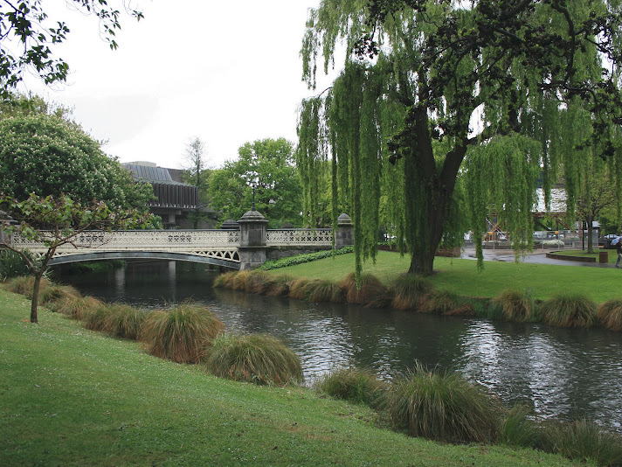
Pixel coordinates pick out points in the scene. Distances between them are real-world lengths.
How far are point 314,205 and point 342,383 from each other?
10.0 metres

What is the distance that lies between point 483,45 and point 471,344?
8.81 metres

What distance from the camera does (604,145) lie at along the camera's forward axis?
5.83 metres

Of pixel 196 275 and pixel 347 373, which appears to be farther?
pixel 196 275

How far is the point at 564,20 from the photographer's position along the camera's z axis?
1470 cm

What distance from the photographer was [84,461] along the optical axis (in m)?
4.07

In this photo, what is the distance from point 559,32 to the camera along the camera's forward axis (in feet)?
48.1

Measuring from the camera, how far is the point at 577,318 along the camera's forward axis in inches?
568

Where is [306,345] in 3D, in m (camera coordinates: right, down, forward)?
(-0.12, 2.84, 13.18)

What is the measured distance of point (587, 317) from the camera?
14326mm

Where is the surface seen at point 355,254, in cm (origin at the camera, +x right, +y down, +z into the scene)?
(147, 67, 1682)

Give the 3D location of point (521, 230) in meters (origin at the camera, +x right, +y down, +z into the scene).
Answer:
(6.11, -0.09, 14.84)

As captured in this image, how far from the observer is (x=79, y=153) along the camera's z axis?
34702 millimetres

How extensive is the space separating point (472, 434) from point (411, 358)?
16.8 ft

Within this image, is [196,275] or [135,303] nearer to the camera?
[135,303]

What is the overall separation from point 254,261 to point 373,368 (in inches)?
755

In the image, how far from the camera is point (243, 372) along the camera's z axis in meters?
8.61

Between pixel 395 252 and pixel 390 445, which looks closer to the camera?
pixel 390 445

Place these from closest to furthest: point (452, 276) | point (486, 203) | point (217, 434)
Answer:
1. point (217, 434)
2. point (486, 203)
3. point (452, 276)

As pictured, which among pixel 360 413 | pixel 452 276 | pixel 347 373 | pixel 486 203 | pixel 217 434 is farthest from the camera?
pixel 452 276

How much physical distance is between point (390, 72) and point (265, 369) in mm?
11059

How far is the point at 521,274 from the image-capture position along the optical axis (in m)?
19.3

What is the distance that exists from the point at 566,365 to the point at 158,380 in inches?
326
